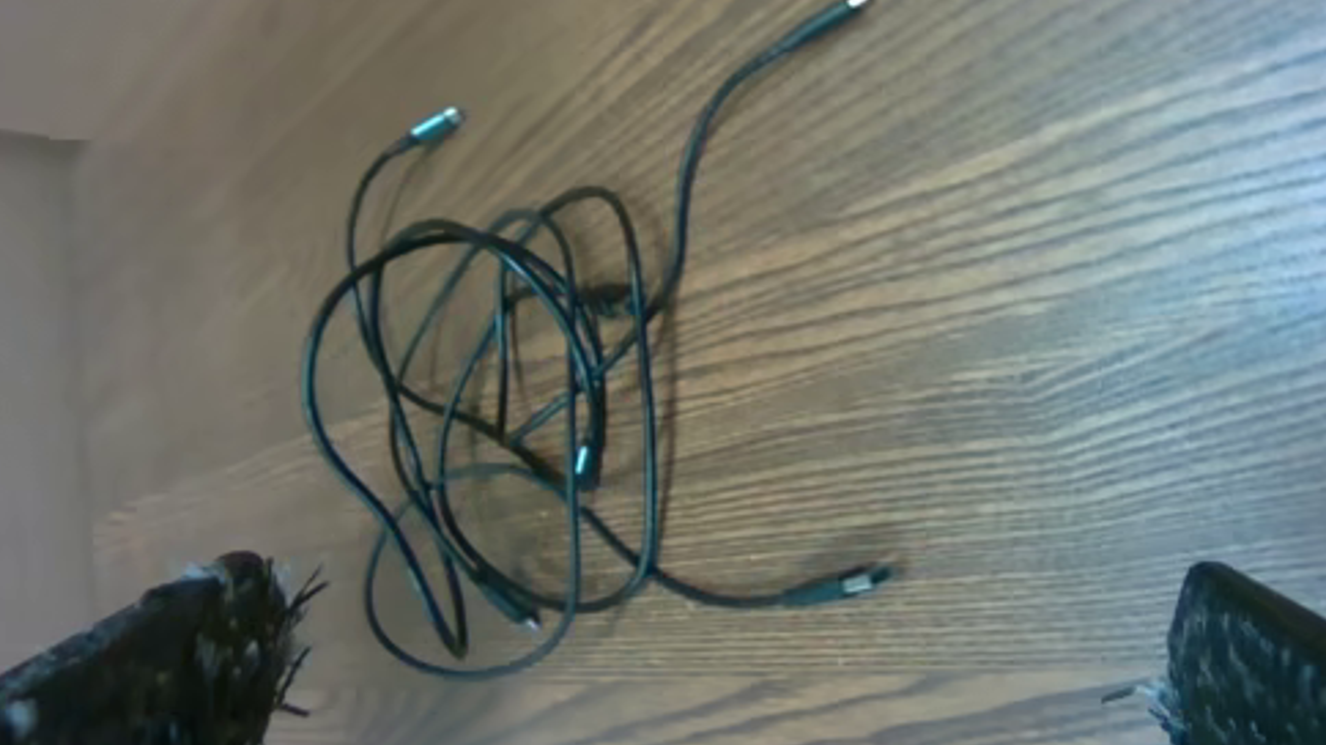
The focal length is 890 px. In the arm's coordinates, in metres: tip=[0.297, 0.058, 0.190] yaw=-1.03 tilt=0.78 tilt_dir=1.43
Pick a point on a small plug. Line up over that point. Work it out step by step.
Small plug: pixel (850, 584)
Where the gripper would land: (1174, 421)
Offset right in the image ≈ -0.103 m
Offset up in the image ≈ -0.065 m
Image right, in the arm's axes = (cos(yaw), sin(yaw)) = (cos(-1.03), sin(-1.03)) = (0.515, -0.857)
Image up, in the arm's axes = (-sin(yaw), cos(yaw)) = (0.857, 0.515)
Move = offset right × image right + offset up × image up = -0.103 × (0.515, -0.857) + (-0.065) × (0.857, 0.515) = (-0.109, 0.055) m
Goal = tip + move = (0.297, 0.058) + (-0.109, 0.055) = (0.188, 0.113) m
Length of the move = √((-0.109)² + 0.055²) = 0.122 m
Already lined up (within 0.02 m)? 0.122 ≥ 0.02, so no
